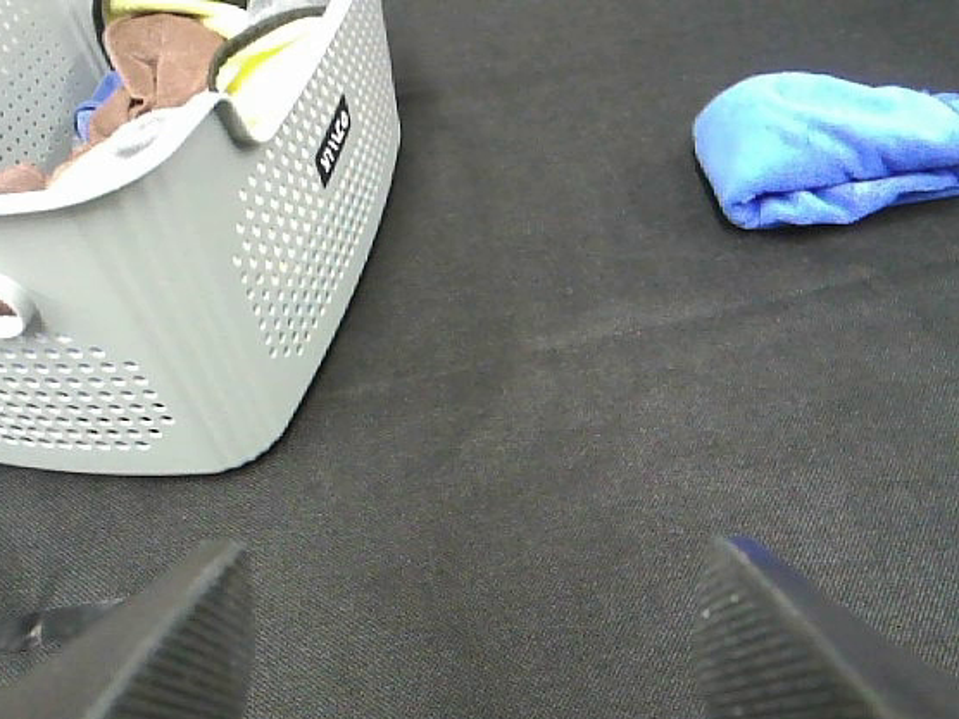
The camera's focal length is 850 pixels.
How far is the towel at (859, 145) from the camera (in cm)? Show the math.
True span ≈ 8.0 cm
Edges: (856, 84), (864, 216)
Span in the image = √((864 - 856)² + (216 - 84)²) = 132 px
Distance = focal length × true span / span in the image = 850 × 8.0 / 132 = 51.5 cm
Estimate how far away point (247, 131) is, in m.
0.35
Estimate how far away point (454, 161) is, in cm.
61.0
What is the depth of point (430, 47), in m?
0.72
